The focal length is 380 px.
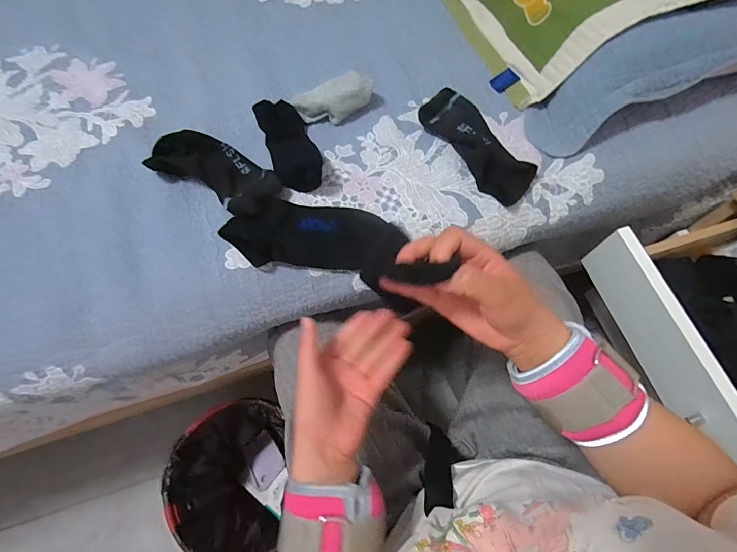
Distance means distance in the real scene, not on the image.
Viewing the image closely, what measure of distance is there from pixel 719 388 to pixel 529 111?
0.406 metres

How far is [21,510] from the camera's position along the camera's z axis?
0.864 m

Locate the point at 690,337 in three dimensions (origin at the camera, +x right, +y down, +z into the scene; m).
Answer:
(0.389, 0.074, 0.459)

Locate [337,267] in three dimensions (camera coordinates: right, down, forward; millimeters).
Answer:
(-39, -11, 476)

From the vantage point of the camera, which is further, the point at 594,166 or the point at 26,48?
the point at 26,48

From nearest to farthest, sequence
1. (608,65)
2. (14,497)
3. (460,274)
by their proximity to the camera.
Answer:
(460,274)
(608,65)
(14,497)

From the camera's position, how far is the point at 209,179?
18.41 inches

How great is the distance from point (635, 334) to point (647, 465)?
0.262 meters

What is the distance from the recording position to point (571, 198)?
1.625ft

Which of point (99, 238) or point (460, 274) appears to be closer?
point (460, 274)

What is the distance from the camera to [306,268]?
0.470 meters

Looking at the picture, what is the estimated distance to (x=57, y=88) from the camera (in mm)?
580

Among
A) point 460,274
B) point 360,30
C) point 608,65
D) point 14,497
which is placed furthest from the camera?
point 14,497

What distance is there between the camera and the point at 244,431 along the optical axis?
81.1 centimetres

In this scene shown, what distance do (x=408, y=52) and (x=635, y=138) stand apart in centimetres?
34.4

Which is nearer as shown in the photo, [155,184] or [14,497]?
[155,184]

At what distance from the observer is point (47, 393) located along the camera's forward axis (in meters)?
0.443

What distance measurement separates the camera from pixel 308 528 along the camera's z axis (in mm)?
303

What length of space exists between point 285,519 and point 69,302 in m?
0.348

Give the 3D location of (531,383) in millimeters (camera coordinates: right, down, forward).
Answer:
(141, 93, 329)

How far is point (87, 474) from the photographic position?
0.899m

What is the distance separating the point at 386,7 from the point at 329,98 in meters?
0.241

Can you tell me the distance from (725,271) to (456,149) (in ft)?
1.409
